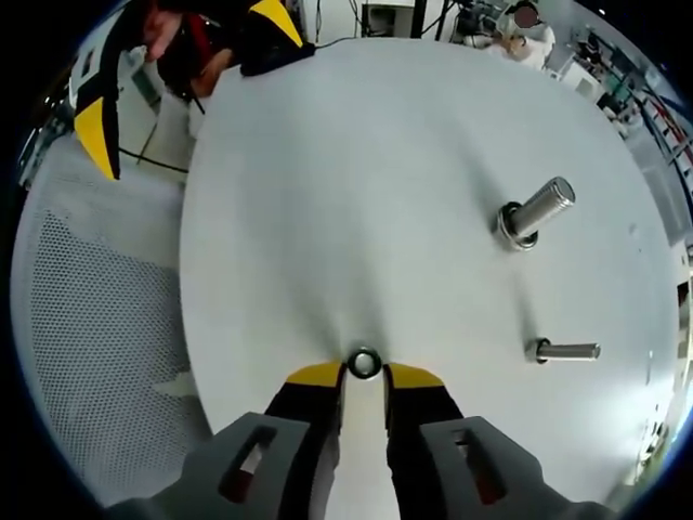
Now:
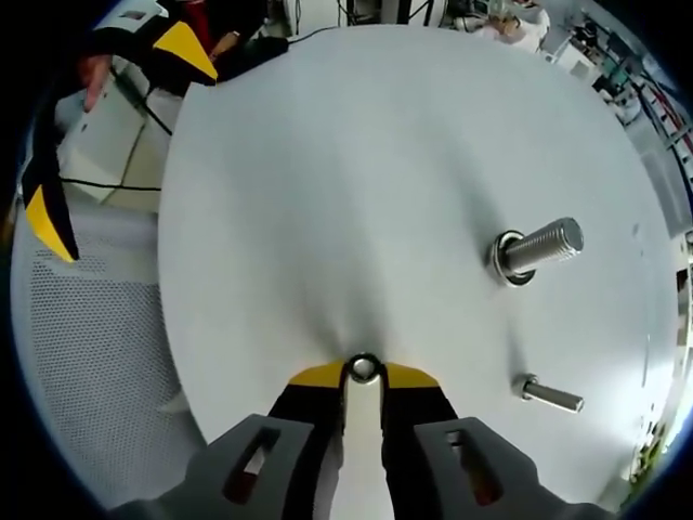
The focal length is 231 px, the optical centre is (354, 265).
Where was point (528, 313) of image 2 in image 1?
[535, 280]
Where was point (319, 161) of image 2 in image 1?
[344, 142]
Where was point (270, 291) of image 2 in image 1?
[295, 247]
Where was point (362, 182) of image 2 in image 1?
[382, 160]
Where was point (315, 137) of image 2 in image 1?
[340, 123]
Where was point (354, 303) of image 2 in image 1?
[375, 258]
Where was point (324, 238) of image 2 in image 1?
[348, 202]
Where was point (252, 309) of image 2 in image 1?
[277, 263]
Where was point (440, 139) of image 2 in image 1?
[448, 130]
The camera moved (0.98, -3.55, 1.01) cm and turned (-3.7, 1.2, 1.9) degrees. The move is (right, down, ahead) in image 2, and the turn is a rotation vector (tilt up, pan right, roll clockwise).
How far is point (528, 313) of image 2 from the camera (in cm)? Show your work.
Same point in image 1: (535, 280)
Lens distortion: too large to triangulate
Depth by eye ~ 12.5 cm
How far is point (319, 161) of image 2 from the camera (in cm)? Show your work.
Same point in image 1: (344, 142)
Lens distortion: too large to triangulate
Depth by eye ~ 14.8 cm
